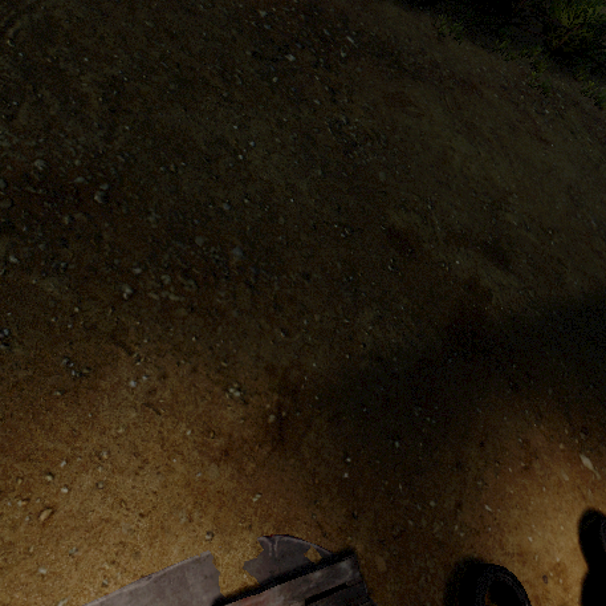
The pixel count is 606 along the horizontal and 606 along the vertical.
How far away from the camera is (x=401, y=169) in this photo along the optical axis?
6447 millimetres

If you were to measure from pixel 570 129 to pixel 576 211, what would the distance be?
4025 mm

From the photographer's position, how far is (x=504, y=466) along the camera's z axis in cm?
476

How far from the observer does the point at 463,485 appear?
4.41 meters

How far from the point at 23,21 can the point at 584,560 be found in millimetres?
8467

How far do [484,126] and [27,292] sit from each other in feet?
27.9

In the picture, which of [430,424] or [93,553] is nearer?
[93,553]

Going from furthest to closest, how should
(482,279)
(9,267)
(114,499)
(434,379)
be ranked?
(482,279) → (434,379) → (9,267) → (114,499)

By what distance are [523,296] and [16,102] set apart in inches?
265

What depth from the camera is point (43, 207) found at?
12.0ft

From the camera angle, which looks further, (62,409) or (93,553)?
(62,409)

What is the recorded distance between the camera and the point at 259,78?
19.2 feet

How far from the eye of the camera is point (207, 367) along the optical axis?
3.74 metres

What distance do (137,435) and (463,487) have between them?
3251mm

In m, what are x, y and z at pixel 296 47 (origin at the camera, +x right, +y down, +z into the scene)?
(-0.12, -4.13, 6.82)

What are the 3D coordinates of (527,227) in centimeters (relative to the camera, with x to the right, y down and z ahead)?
(383, -130, 742)

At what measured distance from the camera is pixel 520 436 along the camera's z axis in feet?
16.7

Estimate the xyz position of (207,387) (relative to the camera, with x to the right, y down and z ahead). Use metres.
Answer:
(-0.84, 0.74, 3.67)

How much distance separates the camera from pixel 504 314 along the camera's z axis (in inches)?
236

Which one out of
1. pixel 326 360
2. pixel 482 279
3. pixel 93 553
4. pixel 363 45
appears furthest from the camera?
pixel 363 45

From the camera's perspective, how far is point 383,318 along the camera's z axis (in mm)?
4915

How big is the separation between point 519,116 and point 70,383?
10500mm

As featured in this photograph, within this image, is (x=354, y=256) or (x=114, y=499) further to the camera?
(x=354, y=256)
